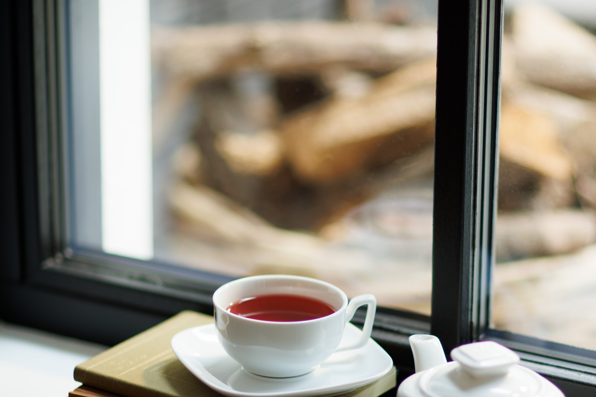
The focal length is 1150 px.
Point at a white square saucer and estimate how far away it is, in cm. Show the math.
Location: (279, 389)
Endpoints: (180, 361), (384, 374)
Size in pixels = sqrt((384 - 180)**2 + (374 - 361)**2) = 204 px
Real size ~ 14.5 cm
Depth = focal length * real size / size in pixels = 1150 * 14.5 / 204 = 81.7 cm
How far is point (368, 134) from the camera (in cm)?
117.7
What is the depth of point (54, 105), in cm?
98.9
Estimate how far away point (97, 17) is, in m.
1.010
